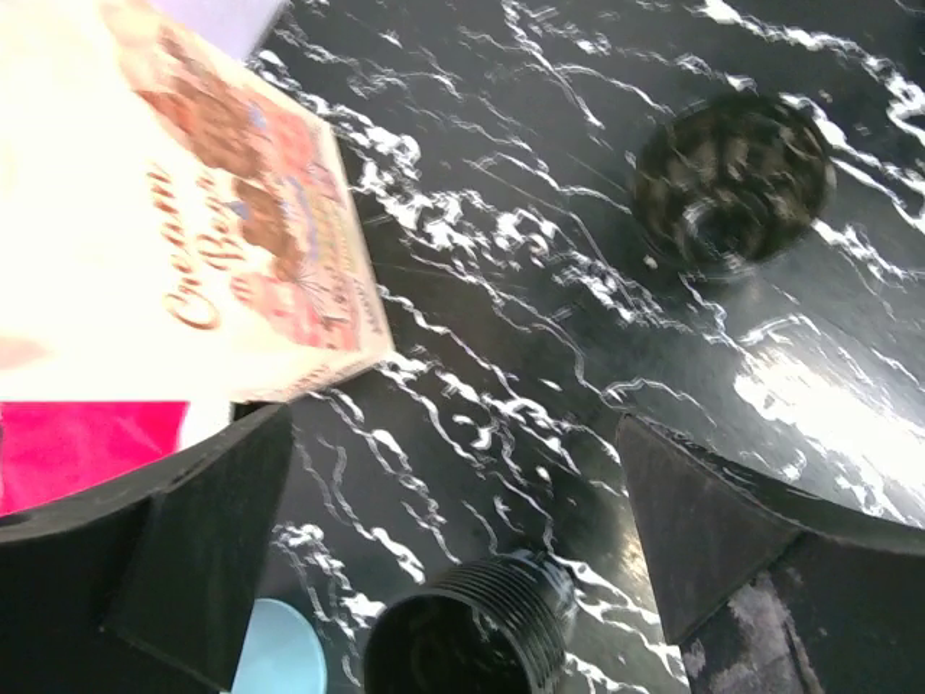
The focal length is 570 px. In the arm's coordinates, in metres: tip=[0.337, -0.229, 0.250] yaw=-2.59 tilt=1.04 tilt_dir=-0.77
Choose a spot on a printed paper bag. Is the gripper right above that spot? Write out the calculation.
Printed paper bag: at (188, 219)
Going straight down, the gripper lands at: (600, 426)
Error right in the picture ≈ -0.172 m
Error up in the picture ≈ 0.100 m
Picture right, in the arm's axes = (cos(yaw), sin(yaw)) = (cos(-2.59), sin(-2.59)) = (-0.852, -0.524)
Picture up, in the arm's axes = (-sin(yaw), cos(yaw)) = (0.524, -0.852)
Move = error right × picture right + error up × picture up = -0.172 × (-0.852, -0.524) + 0.100 × (0.524, -0.852) = (0.199, 0.005) m
Goal = tip + move = (0.337, -0.229) + (0.199, 0.005) = (0.536, -0.224) m
Length of the move = √(0.199² + 0.005²) = 0.199 m
Lined up (within 0.02 m)? 0.199 ≥ 0.02, so no
